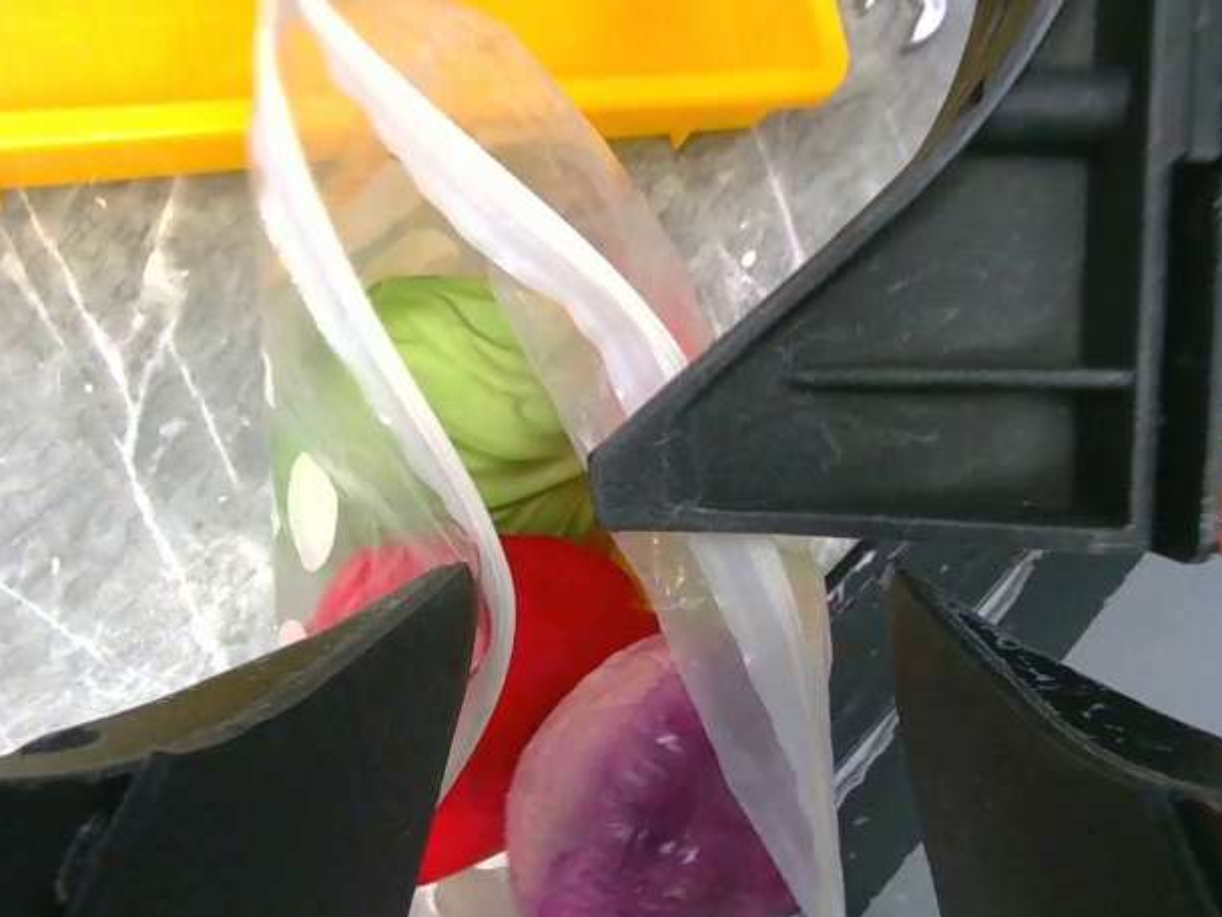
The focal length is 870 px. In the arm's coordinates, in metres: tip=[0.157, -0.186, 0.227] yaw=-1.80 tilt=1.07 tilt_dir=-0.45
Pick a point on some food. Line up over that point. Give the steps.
Food: at (645, 873)
Spot straight below the gripper: (680, 588)
Gap right in the image ≈ 0.002 m
Gap up in the image ≈ -0.054 m
Image right, in the arm's axes = (cos(yaw), sin(yaw)) = (cos(-1.80), sin(-1.80)) = (-0.227, -0.974)
Image up, in the arm's axes = (-sin(yaw), cos(yaw)) = (0.974, -0.227)
Move = gap right × image right + gap up × image up = 0.002 × (-0.227, -0.974) + (-0.054) × (0.974, -0.227) = (-0.053, 0.010) m
Target = tip + move = (0.157, -0.186) + (-0.053, 0.010) = (0.104, -0.176) m
Length of the move = √((-0.053)² + 0.010²) = 0.054 m
Lined up before moving (within 0.02 m)? 0.054 ≥ 0.02, so no
